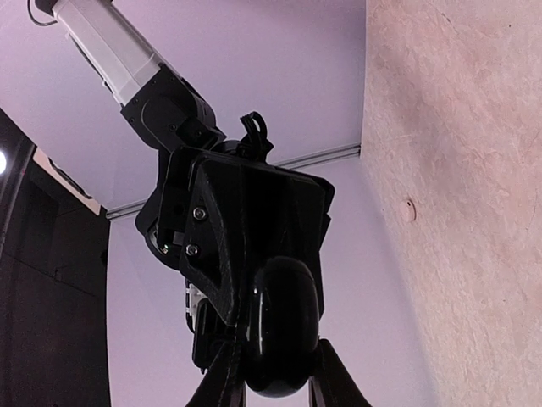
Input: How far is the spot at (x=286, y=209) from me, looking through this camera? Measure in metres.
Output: Looks like 0.153 metres.
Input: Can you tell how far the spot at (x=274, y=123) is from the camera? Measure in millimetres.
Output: The depth is 830 millimetres.
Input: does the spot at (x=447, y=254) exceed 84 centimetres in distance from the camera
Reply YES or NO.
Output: NO
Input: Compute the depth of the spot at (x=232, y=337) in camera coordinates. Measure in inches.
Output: Roughly 7.2 inches.
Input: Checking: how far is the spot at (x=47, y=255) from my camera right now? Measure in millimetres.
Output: About 2386 millimetres.
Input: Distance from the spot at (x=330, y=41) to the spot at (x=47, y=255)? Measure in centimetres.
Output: I'd say 309.9 centimetres.
